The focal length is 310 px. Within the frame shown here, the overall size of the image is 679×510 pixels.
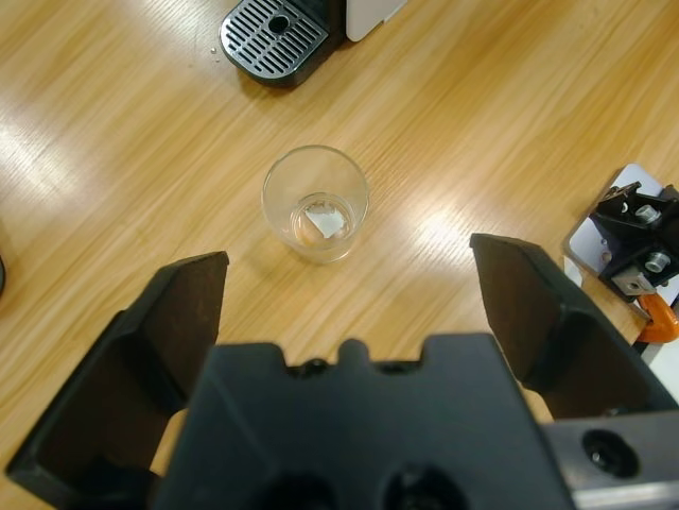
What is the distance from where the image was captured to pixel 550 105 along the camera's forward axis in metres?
0.303

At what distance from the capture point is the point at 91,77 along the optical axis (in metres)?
0.296

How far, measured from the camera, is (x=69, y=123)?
29.1 cm

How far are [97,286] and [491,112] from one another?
1.307 feet

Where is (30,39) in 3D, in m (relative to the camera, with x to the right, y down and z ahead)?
(-0.322, -0.239, 0.298)

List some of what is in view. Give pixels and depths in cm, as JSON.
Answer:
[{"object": "tumbler", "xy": [315, 202], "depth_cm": 28.9}]

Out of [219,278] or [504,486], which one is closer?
[504,486]

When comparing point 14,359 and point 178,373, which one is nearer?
point 178,373

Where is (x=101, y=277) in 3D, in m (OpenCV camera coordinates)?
(-0.219, 0.002, 0.280)

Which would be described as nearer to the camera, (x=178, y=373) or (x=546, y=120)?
(x=178, y=373)

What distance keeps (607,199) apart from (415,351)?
8.40 inches

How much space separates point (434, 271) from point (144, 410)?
249 millimetres

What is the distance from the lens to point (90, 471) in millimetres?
60

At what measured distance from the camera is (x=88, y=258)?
0.281m

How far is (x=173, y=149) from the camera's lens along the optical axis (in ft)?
0.957

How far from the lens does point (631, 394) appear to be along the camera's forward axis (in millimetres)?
61

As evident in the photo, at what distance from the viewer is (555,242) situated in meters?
0.291

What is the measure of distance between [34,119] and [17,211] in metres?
0.091
